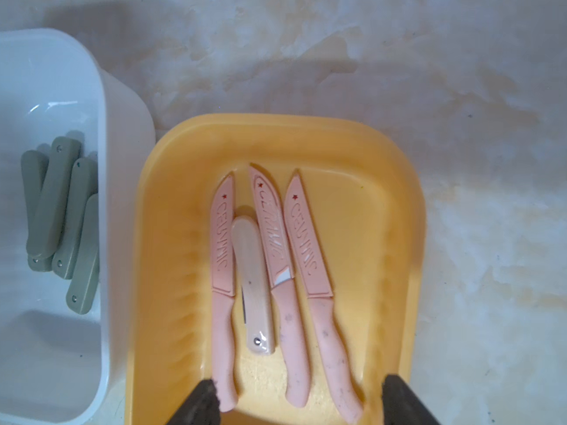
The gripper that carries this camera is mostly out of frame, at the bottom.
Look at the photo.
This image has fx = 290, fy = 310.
Lateral offset direction of the white box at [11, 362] relative to the TCP: left or right?
[a] right
[b] left
Answer:
[b] left
Figure out the distance from the fingertips to the paler folding knife.
[a] 0.140 metres
[b] 0.655 metres
[c] 0.303 metres
Answer:
[a] 0.140 metres
How far left or right of the fingertips is the green knives?
[a] right 0.202 metres
[b] left 0.202 metres
Answer:
[b] left 0.202 metres
